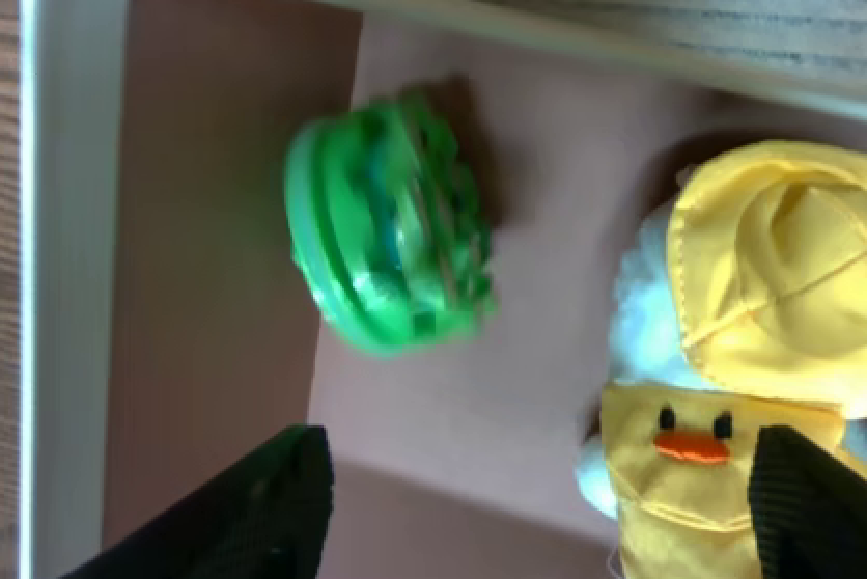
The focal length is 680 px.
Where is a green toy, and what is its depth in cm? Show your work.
Position in the image: (390, 233)
Opposite edges: (355, 114), (419, 346)
Apparent span = √((419 − 355)² + (346 − 114)²) = 241 px
Real span ≈ 4.6 cm
Depth = focal length × real span ÷ apparent span = 680 × 4.6 ÷ 241 = 13.0 cm
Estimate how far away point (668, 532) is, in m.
0.116
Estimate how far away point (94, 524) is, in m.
0.104
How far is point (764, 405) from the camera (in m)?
0.115
